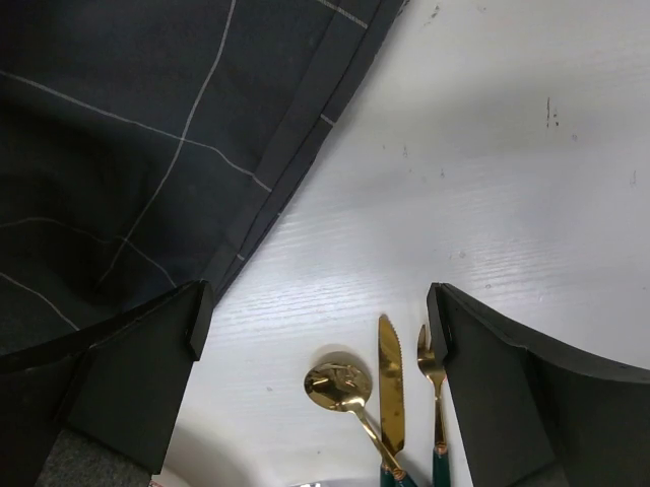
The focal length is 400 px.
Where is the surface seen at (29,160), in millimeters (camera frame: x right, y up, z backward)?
(-141, 37, -182)

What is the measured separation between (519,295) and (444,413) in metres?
0.09

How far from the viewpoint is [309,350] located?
0.828ft

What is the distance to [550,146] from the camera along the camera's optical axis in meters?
0.20

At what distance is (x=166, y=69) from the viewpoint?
0.20 m

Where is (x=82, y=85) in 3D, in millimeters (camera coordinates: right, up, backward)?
(-124, 77, -195)

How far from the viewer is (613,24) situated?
0.572 feet

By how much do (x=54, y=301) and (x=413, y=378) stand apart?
200 mm

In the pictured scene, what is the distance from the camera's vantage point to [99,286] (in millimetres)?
234

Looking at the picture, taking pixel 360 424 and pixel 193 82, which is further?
pixel 360 424

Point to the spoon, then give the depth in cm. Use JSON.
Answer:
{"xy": [340, 386], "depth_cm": 25.1}

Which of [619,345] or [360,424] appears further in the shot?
[360,424]

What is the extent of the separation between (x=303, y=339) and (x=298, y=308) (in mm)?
22

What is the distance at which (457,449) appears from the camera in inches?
10.49

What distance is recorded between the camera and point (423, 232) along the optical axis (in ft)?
0.71

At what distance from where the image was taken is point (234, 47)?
0.625 feet

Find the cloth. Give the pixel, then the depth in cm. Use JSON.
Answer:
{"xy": [131, 131], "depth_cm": 20.5}

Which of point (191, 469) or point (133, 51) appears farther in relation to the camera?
point (191, 469)

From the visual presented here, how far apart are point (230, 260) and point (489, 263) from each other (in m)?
0.14
